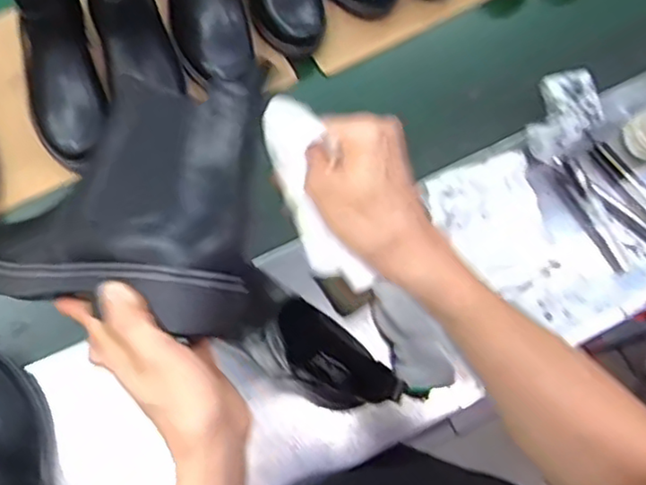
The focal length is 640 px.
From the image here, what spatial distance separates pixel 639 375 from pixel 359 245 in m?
1.04

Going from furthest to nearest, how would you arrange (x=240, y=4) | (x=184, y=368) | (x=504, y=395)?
(x=240, y=4)
(x=504, y=395)
(x=184, y=368)

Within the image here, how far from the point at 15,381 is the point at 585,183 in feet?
2.16

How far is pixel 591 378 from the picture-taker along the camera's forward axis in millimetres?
412

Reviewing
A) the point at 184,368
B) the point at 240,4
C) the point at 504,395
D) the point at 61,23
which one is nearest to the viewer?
the point at 184,368

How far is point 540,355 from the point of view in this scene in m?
0.41

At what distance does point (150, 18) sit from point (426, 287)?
504 millimetres

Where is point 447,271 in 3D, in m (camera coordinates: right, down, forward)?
(0.071, 0.016, 0.389)

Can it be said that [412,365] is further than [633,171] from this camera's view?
No

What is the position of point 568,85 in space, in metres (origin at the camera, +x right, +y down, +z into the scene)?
(0.280, -0.182, 0.781)

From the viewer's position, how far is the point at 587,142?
2.588 ft

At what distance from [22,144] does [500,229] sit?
1.847 ft

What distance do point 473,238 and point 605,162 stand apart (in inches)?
7.93

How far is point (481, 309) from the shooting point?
0.40 metres

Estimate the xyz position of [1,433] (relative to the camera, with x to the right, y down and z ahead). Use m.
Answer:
(-0.286, 0.171, 0.547)

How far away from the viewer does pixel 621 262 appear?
2.532 feet

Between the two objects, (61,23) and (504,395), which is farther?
(61,23)

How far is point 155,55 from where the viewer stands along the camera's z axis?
2.363 feet

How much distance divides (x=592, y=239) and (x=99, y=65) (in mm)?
604

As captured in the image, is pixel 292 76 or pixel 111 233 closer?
pixel 111 233

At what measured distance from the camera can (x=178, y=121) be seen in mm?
379

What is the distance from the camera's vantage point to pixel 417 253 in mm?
377

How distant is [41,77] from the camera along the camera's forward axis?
0.68m
